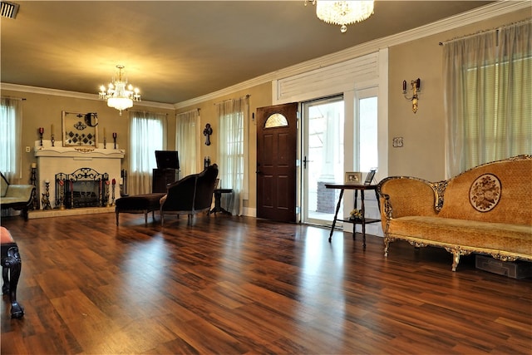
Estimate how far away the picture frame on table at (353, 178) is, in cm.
464.8
